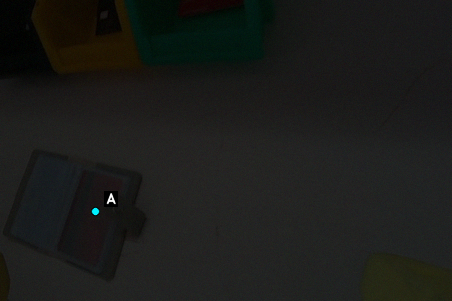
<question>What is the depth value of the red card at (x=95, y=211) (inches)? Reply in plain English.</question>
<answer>14 inches.</answer>
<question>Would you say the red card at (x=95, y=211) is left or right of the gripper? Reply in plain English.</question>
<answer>From what I can see, left.</answer>
